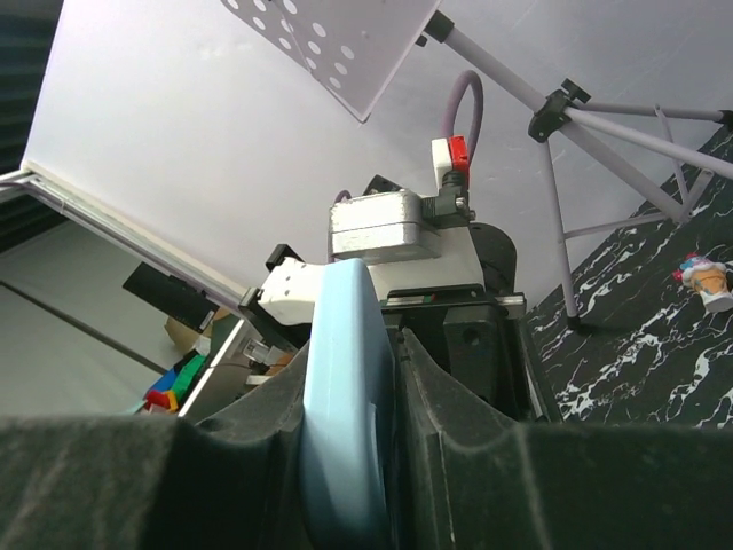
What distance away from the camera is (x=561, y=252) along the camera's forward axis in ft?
2.012

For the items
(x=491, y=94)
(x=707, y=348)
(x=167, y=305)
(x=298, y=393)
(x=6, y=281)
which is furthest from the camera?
(x=6, y=281)

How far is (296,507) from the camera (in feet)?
0.245

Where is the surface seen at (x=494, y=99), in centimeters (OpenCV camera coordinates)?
(19.9, -28.2, 70.0)

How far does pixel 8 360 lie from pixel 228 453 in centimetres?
333.0

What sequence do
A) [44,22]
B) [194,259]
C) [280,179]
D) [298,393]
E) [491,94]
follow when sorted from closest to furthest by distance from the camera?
[298,393] < [491,94] < [280,179] < [194,259] < [44,22]

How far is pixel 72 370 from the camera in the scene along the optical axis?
274.9 cm

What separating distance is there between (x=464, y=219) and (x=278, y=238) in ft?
2.335

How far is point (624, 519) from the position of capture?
30 millimetres

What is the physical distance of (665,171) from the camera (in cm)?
70.7

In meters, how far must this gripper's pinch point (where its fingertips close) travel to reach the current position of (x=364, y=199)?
0.067

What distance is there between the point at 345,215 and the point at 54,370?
318.3 cm

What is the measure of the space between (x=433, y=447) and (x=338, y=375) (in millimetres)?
30

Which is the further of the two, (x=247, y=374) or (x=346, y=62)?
(x=247, y=374)

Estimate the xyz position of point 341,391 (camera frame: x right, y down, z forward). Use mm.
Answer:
(-5, 21, 84)

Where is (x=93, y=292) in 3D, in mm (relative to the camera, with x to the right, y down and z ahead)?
(-1978, 95, 3215)

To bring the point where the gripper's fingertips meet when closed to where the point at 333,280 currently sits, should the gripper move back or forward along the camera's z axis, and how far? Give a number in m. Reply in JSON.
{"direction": "back", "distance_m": 0.039}

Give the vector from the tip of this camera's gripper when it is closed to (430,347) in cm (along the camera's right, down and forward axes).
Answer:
(3.2, 1.4, 7.3)

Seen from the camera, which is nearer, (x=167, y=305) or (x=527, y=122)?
(x=527, y=122)

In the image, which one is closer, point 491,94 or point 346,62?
point 346,62

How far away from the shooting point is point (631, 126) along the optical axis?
0.695 meters

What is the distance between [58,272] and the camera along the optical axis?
10.466 feet

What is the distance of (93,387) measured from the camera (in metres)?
2.736

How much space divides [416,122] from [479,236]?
49.4 cm

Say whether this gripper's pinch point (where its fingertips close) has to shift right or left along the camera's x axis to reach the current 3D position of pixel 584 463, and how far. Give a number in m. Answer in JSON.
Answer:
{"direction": "right", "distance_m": 0.017}

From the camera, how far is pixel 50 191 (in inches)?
33.17

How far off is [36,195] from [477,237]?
0.901m
